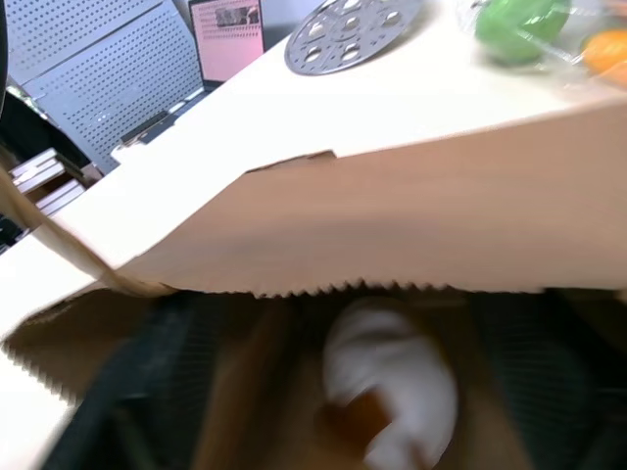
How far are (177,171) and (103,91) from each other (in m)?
0.850

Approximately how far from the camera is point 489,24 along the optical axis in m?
0.349

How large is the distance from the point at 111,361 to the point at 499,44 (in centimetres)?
40.4

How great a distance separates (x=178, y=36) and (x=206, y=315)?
1351mm

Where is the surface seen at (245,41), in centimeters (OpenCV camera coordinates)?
(-15.2, -47.4, 94.0)

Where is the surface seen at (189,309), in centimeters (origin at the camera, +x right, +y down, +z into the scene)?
(-2.2, 1.4, 7.1)

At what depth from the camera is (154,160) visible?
552 mm

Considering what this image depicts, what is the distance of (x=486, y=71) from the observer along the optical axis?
38.9 centimetres

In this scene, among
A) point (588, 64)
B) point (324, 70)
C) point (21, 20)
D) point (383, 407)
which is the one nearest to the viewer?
point (383, 407)

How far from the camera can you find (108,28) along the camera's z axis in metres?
1.089

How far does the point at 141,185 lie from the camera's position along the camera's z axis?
51.0cm

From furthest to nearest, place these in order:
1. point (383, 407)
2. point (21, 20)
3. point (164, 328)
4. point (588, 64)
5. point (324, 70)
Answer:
point (21, 20) > point (324, 70) > point (588, 64) > point (383, 407) > point (164, 328)

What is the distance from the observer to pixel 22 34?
984 millimetres

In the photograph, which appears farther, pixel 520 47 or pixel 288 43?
pixel 288 43

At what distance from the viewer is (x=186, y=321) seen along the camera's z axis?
6.9 centimetres

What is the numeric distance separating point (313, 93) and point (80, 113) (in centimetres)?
93.6

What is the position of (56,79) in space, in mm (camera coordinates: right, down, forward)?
(-699, -434, 1065)

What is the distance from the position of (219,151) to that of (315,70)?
19.0 centimetres

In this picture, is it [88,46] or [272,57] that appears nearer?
[272,57]

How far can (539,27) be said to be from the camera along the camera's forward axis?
32.6 cm

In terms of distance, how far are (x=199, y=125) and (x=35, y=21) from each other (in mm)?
784

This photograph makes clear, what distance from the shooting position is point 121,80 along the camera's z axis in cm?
115.6

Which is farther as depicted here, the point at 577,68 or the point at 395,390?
the point at 577,68
